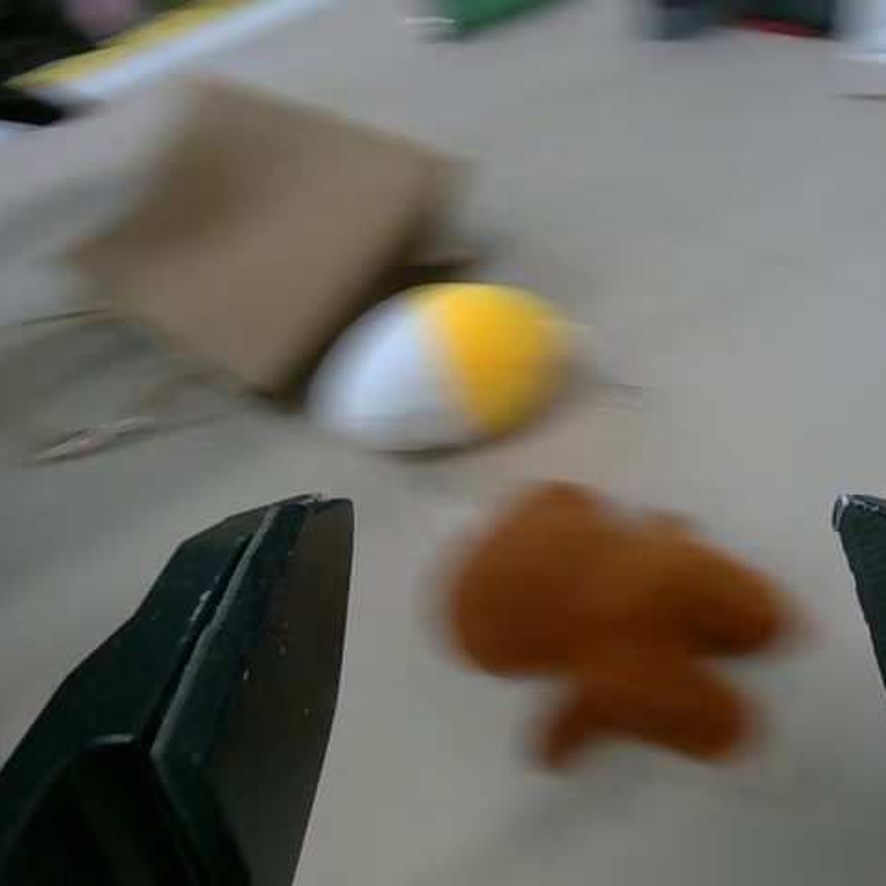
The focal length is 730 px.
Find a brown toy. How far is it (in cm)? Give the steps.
Location: (584, 595)
Edges: (562, 763), (646, 519)
Apparent size = √((646 - 562)² + (763 - 519)²) = 258 px
Physical size ≈ 6.7 cm
Depth = focal length × physical size / apparent size = 730 × 6.7 / 258 = 19.0 cm
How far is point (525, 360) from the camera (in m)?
0.261
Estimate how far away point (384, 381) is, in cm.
26.6
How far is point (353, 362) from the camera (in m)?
0.276
